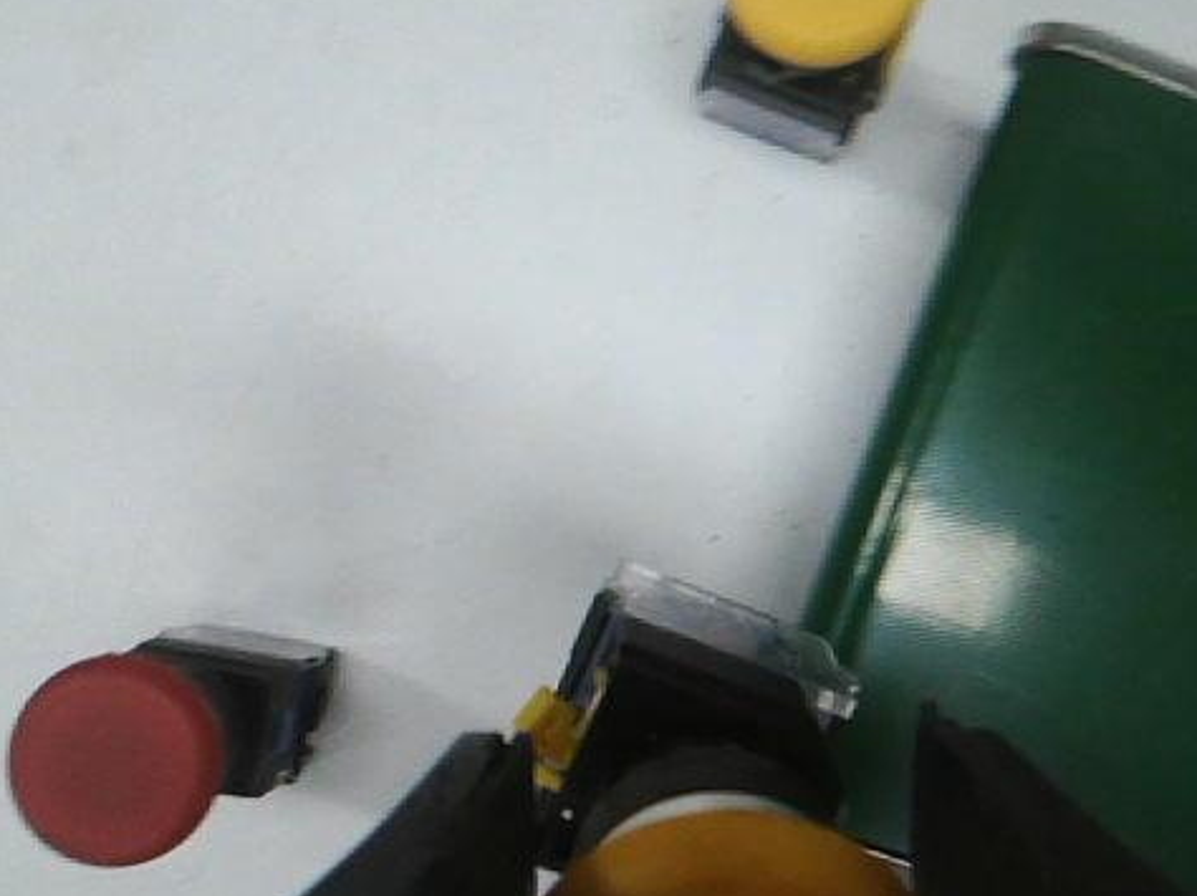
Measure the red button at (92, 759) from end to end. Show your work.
Actual size ≈ 3.8 cm
Edges: (11, 759), (226, 759)
Size in pixels = 226 - 11 = 215 px
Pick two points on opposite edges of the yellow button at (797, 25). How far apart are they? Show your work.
Actual size ≈ 3.1 cm
Edges: (736, 25), (907, 25)
Size in pixels = 907 - 736 = 171 px
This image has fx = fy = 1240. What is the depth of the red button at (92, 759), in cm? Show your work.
Distance from the camera = focal length × actual size / size in pixels = 1240 × 3.8 / 215 = 21.9 cm
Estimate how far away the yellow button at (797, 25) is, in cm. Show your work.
Distance from the camera = focal length × actual size / size in pixels = 1240 × 3.1 / 171 = 22.5 cm
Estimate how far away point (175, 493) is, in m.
0.302
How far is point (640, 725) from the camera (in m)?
0.145
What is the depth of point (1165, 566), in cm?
23.7
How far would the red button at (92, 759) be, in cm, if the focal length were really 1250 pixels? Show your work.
Distance from the camera = focal length × actual size / size in pixels = 1250 × 3.8 / 215 = 22.1 cm
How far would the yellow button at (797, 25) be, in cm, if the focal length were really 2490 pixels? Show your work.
Distance from the camera = focal length × actual size / size in pixels = 2490 × 3.1 / 171 = 45.1 cm
